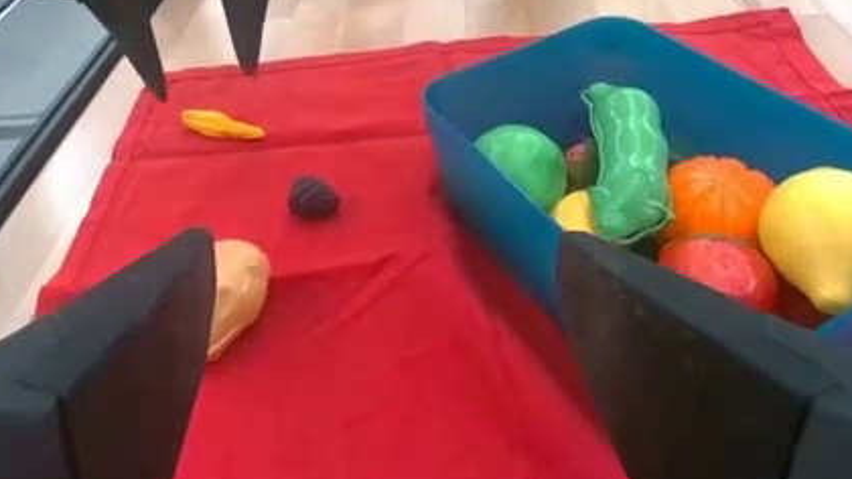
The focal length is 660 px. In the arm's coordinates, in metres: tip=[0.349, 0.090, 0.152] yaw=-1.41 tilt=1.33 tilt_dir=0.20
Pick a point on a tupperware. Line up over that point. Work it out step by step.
Tupperware: pixel (522, 218)
Where the gripper would land: below the picture
Gap right in the picture: about 0.049 m
Gap up in the picture: about 0.123 m
Picture right, in the arm's axes = (cos(yaw), sin(yaw)) = (cos(-1.41), sin(-1.41)) = (0.160, -0.987)
Picture up, in the arm's axes = (-sin(yaw), cos(yaw)) = (0.987, 0.160)
Move = gap right * picture right + gap up * picture up = 0.049 * (0.160, -0.987) + 0.123 * (0.987, 0.160) = (0.129, -0.029) m
New position = tip + move = (0.349, 0.090) + (0.129, -0.029) = (0.478, 0.061) m
Distance to move = sqrt(0.129^2 + (-0.029)^2) = 0.132 m
Lined up to begin with (within 0.02 m)? 0.132 >= 0.02, so no
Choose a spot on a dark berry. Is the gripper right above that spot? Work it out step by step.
Dark berry: pixel (313, 197)
Where the gripper would land: below the picture
Gap right in the picture: about -0.045 m
Gap up in the picture: about 0.199 m
Picture right, in the arm's axes = (cos(yaw), sin(yaw)) = (cos(-1.41), sin(-1.41)) = (0.160, -0.987)
Picture up, in the arm's axes = (-sin(yaw), cos(yaw)) = (0.987, 0.160)
Move = gap right * picture right + gap up * picture up = -0.045 * (0.160, -0.987) + 0.199 * (0.987, 0.160) = (0.189, 0.076) m
New position = tip + move = (0.349, 0.090) + (0.189, 0.076) = (0.538, 0.166) m
Distance to move = sqrt(0.189^2 + 0.076^2) = 0.204 m
Lined up (within 0.02 m)? 0.204 >= 0.02, so no
